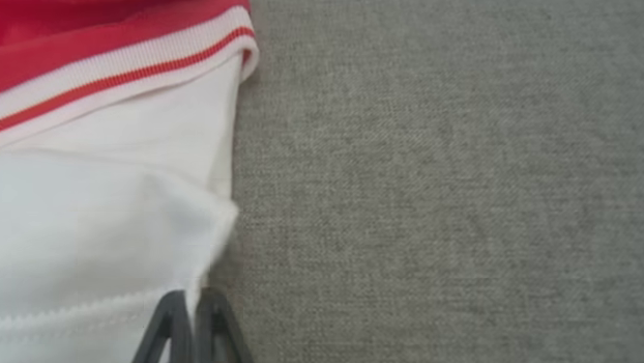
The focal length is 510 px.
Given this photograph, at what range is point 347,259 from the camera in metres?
0.117

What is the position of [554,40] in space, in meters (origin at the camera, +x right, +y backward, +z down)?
(0.063, -0.165, -0.038)

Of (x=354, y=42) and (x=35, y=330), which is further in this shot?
(x=354, y=42)

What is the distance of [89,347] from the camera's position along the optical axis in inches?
3.80

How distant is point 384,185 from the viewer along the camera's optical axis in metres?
0.130

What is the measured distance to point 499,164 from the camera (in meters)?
0.135

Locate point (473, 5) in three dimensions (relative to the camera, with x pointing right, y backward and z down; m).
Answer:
(0.045, -0.177, -0.053)

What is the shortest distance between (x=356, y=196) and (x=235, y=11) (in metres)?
0.070

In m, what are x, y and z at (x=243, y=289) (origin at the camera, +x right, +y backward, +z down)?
(-0.017, -0.111, 0.024)

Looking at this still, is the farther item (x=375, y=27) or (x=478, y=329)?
(x=375, y=27)

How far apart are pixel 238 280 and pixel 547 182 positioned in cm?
7.5

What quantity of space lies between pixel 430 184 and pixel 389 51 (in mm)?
50

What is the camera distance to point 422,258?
0.387 ft

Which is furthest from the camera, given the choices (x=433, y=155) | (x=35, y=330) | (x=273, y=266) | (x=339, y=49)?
(x=339, y=49)

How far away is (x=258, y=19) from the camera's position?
0.173 meters

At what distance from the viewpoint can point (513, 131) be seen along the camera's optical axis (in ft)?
0.463

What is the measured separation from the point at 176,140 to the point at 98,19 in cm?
5.7

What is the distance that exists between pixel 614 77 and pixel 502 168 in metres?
0.045

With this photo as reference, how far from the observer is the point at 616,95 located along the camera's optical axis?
0.150 metres

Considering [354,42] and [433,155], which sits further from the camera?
[354,42]

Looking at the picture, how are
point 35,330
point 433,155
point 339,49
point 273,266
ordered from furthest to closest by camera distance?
point 339,49 > point 433,155 > point 273,266 > point 35,330

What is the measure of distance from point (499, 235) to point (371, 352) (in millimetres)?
40

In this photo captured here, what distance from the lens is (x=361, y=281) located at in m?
0.114
